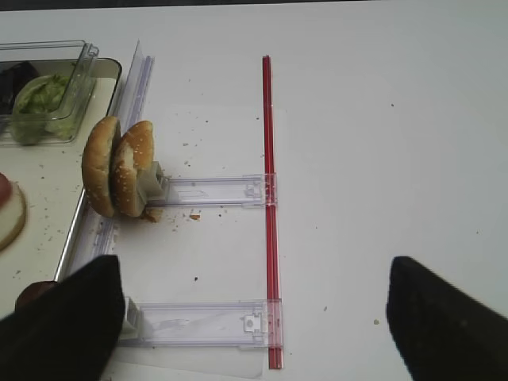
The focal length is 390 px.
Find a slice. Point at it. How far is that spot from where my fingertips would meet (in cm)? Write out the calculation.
Where the fingertips would meet: pixel (255, 285), depth ~ 11.9 cm
Slice: pixel (105, 135), depth ~ 31.8 cm
Ahead = object depth - fingertip depth = 31.8 - 11.9 = 19.9 cm
Right of the fingertips ~ -12.3 cm
Down from the fingertips ~ -6.8 cm
Straight-line distance = sqrt(ahead**2 + right**2 + down**2) = sqrt(19.9**2 + (-12.3)**2 + (-6.8)**2) = 24.4 cm
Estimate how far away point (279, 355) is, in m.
0.300
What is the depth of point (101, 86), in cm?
48.4
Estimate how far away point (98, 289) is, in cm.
10.2
